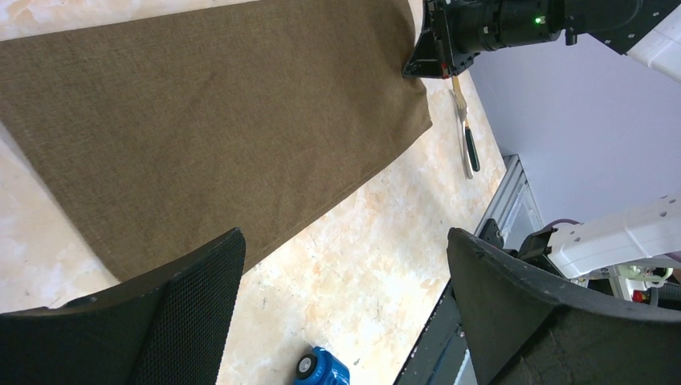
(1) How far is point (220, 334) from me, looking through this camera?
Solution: 12.0 centimeters
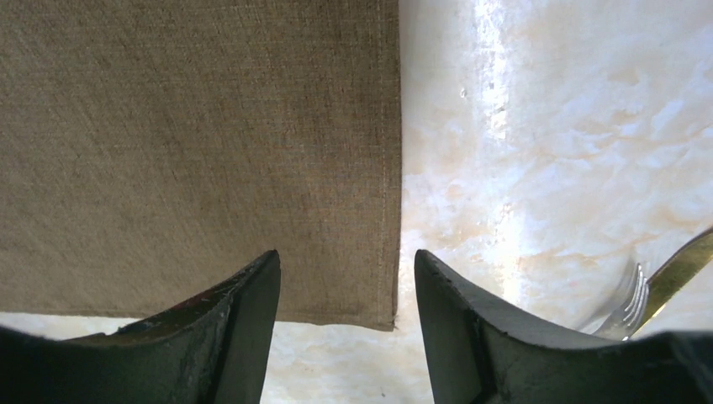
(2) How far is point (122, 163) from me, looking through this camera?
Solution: 19.5 centimeters
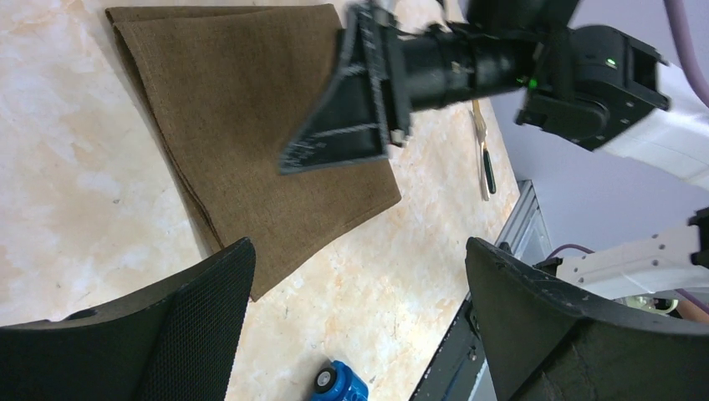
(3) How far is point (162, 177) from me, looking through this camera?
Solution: 28.2 centimeters
